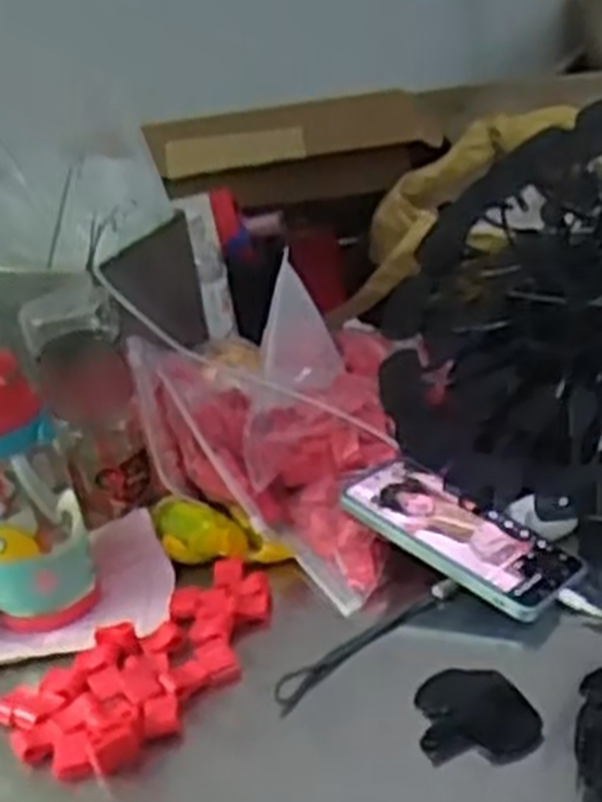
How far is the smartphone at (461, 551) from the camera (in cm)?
73.5
